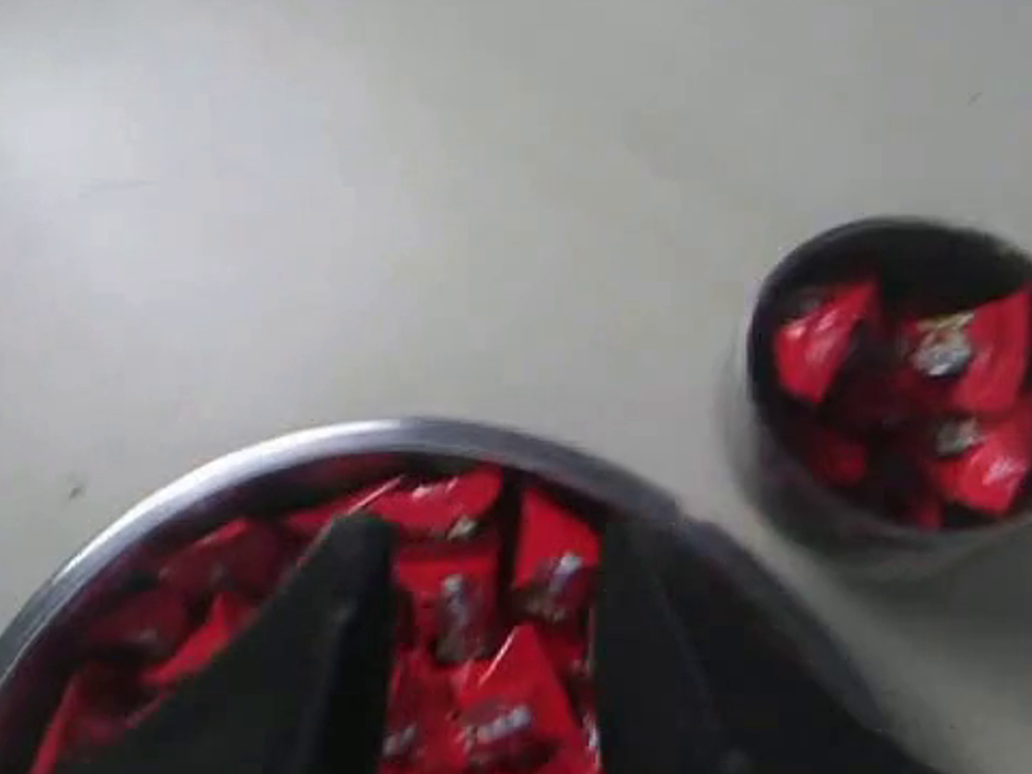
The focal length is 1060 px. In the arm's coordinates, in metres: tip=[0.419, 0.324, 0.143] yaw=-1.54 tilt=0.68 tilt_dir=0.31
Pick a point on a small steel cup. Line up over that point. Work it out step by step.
Small steel cup: pixel (936, 263)
Spot straight below the gripper: (619, 609)
Gap right in the picture ~ 0.071 m
Gap up in the picture ~ 0.069 m
Picture right, in the arm's axes = (cos(yaw), sin(yaw)) = (cos(-1.54), sin(-1.54)) = (0.031, -1.000)
Picture up, in the arm's axes = (-sin(yaw), cos(yaw)) = (1.000, 0.031)
Move = gap right * picture right + gap up * picture up = 0.071 * (0.031, -1.000) + 0.069 * (1.000, 0.031) = (0.071, -0.069) m
New position = tip + move = (0.419, 0.324) + (0.071, -0.069) = (0.490, 0.255) m
Length of the move = sqrt(0.071**2 + (-0.069)**2) = 0.099 m
Lined up before the move (within 0.02 m)? 0.099 >= 0.02, so no
